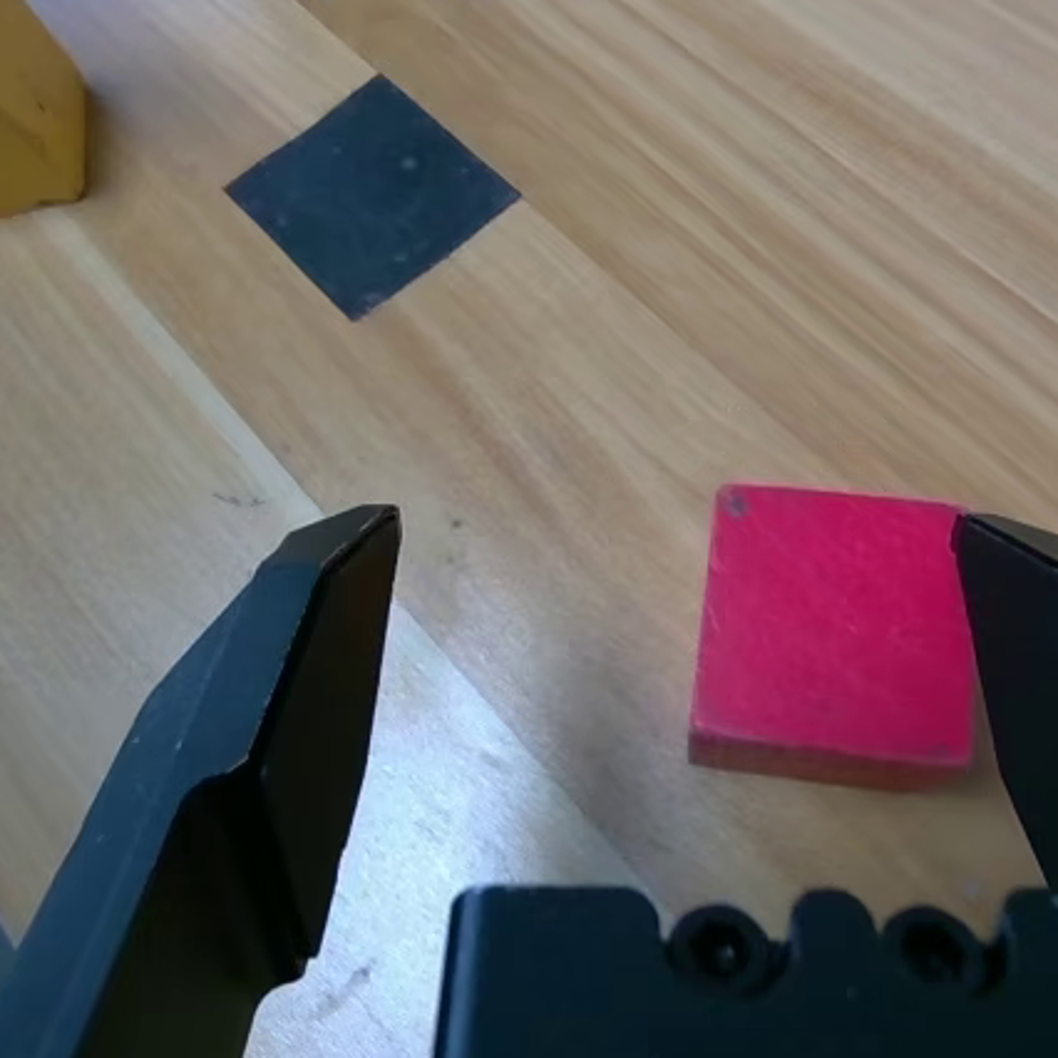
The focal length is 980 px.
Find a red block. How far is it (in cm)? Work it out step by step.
Position in the image: (838, 659)
Endpoints: (828, 781), (856, 494)
Span in the image = √((856 - 828)² + (781 - 494)²) = 288 px
Physical span ≈ 4.8 cm
Depth = focal length · physical span / span in the image = 980 · 4.8 / 288 = 16.3 cm
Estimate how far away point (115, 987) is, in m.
0.062
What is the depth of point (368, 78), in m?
0.246
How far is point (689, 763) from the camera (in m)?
0.174
